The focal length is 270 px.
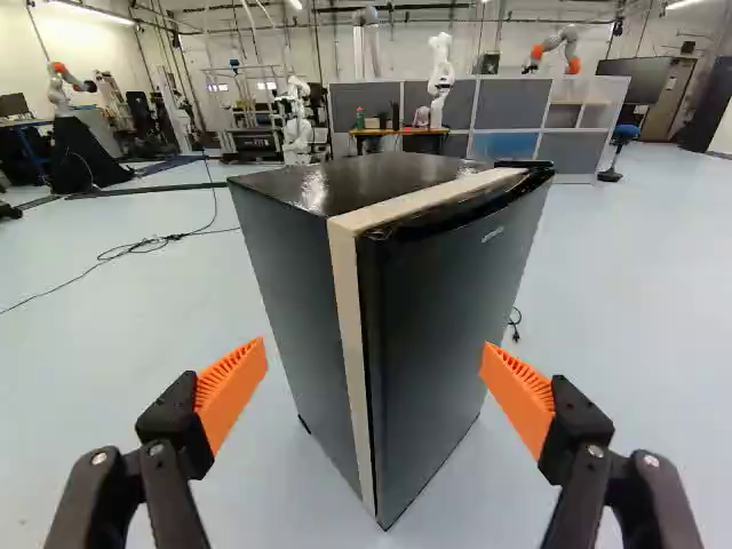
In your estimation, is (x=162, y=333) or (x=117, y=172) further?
(x=117, y=172)

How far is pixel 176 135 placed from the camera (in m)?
6.713

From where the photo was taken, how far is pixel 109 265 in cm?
197.0

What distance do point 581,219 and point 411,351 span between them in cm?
297.6

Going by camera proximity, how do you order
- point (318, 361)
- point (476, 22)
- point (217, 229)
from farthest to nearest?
point (476, 22) → point (217, 229) → point (318, 361)

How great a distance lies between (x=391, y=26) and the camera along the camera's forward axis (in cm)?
650.8

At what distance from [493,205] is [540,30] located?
8.994 metres

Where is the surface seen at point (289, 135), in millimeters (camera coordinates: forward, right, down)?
(2657, -874, -1506)

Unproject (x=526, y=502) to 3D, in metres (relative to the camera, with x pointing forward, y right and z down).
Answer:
(0.734, 0.403, 0.584)

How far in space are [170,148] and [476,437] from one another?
9004 millimetres

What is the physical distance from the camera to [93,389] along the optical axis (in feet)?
3.467

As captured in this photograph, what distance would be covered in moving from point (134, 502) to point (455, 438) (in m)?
0.858

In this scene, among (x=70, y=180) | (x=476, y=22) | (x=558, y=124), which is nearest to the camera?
(x=558, y=124)

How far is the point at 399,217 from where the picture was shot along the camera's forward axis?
12.20 inches

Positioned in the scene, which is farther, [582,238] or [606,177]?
[606,177]

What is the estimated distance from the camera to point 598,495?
8.8cm

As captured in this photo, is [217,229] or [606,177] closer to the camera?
[217,229]

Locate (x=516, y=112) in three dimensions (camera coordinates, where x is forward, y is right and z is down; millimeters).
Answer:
(3224, 1651, -2111)

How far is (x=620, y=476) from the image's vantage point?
3.91 inches

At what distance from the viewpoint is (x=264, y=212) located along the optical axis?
1.437ft

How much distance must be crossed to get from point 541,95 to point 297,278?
13.201ft

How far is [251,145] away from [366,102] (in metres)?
3.585

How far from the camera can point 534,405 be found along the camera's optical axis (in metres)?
0.125
